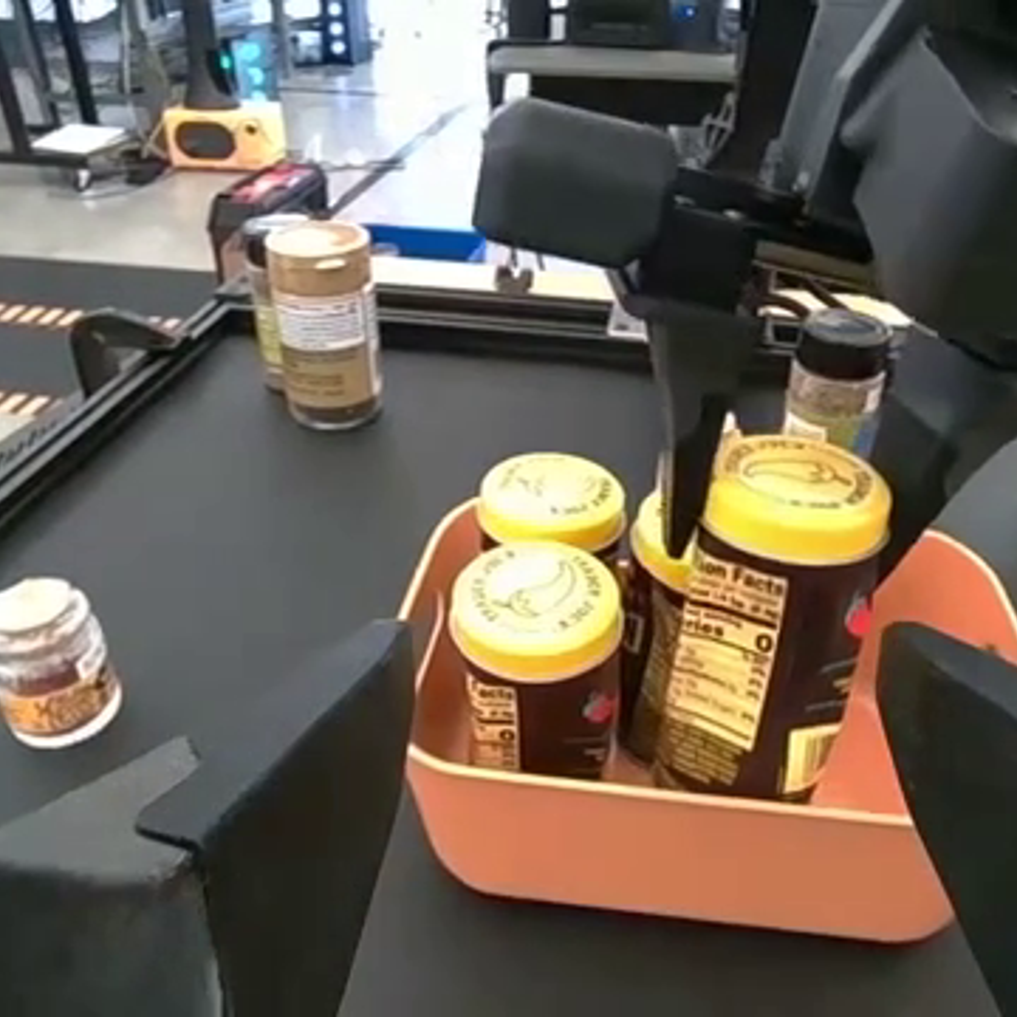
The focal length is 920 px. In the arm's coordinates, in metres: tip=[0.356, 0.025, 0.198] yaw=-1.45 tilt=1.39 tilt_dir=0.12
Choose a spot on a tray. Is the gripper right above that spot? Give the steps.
Tray: at (620, 846)
Where the gripper would land: below the image
Gap right in the image ~ 0.010 m
Gap up in the image ~ 0.091 m
Image right, in the arm's axes = (cos(yaw), sin(yaw)) = (cos(-1.45), sin(-1.45)) = (0.121, -0.993)
Image up, in the arm's axes = (-sin(yaw), cos(yaw)) = (0.993, 0.121)
Move = gap right * image right + gap up * image up = 0.010 * (0.121, -0.993) + 0.091 * (0.993, 0.121) = (0.092, 0.001) m
Target = tip + move = (0.356, 0.025) + (0.092, 0.001) = (0.448, 0.026) m
Length of the move = sqrt(0.092**2 + 0.001**2) = 0.092 m
Lined up (within 0.02 m)? 0.092 >= 0.02, so no
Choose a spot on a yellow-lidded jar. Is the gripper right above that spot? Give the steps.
Yellow-lidded jar: at (538, 603)
Where the gripper would land: below the image
Gap right in the image ~ -0.015 m
Gap up in the image ~ 0.127 m
Image right, in the arm's axes = (cos(yaw), sin(yaw)) = (cos(-1.45), sin(-1.45)) = (0.121, -0.993)
Image up, in the arm's axes = (-sin(yaw), cos(yaw)) = (0.993, 0.121)
Move = gap right * image right + gap up * image up = -0.015 * (0.121, -0.993) + 0.127 * (0.993, 0.121) = (0.124, 0.030) m
Target = tip + move = (0.356, 0.025) + (0.124, 0.030) = (0.480, 0.055) m
Length of the move = sqrt(0.124**2 + 0.030**2) = 0.128 m
Lined up (within 0.02 m)? 0.128 >= 0.02, so no
